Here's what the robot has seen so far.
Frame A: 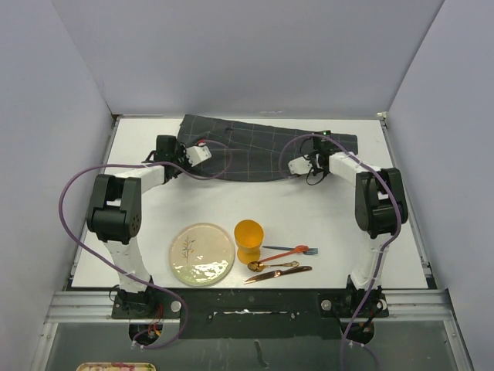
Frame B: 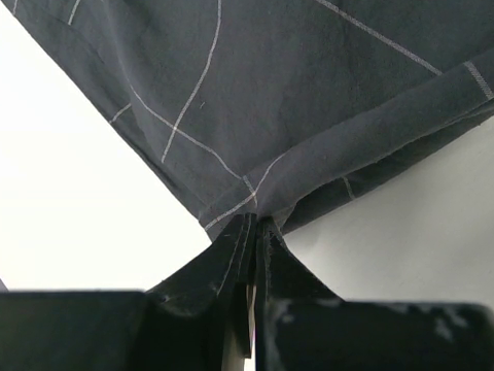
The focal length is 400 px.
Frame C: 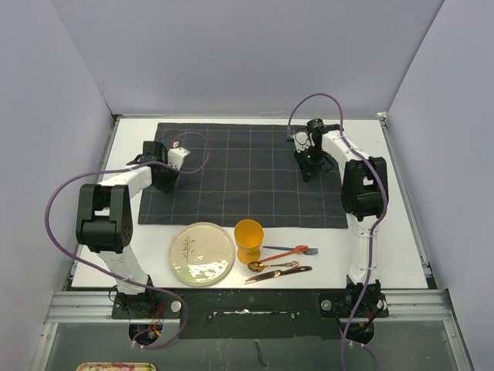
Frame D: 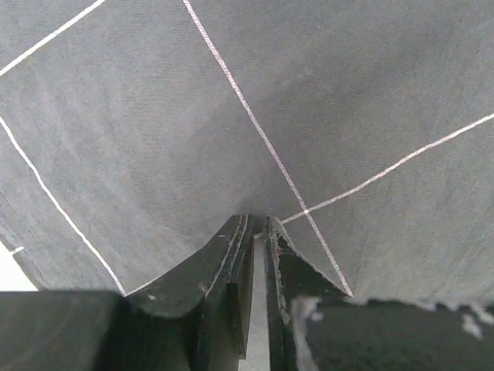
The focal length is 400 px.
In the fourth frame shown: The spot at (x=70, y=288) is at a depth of 0.183 meters.
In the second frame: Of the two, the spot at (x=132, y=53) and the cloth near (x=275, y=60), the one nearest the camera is the cloth near (x=275, y=60).
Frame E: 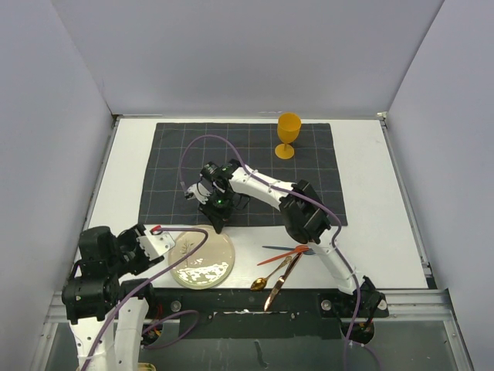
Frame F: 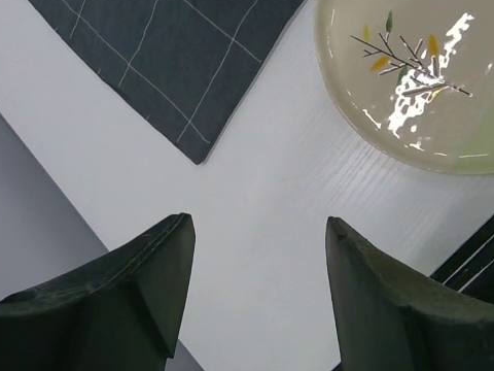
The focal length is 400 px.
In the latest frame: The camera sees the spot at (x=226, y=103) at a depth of 0.361 meters.
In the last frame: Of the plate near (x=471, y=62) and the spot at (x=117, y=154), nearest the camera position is the plate near (x=471, y=62).
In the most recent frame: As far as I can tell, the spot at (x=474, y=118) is 0.255 meters from the camera.
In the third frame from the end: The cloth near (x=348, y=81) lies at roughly 0.133 meters from the camera.
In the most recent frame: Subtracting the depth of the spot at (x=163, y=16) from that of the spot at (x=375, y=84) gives -0.101 meters.
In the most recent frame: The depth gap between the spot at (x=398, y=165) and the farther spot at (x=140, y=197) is 0.151 meters.
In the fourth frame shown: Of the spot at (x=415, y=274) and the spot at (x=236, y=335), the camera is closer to the spot at (x=236, y=335).
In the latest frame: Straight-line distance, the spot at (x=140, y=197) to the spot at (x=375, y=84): 0.274 meters.
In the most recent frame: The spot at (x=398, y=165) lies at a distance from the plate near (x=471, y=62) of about 0.084 meters.
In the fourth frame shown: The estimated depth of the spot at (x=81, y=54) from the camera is 0.144 meters.
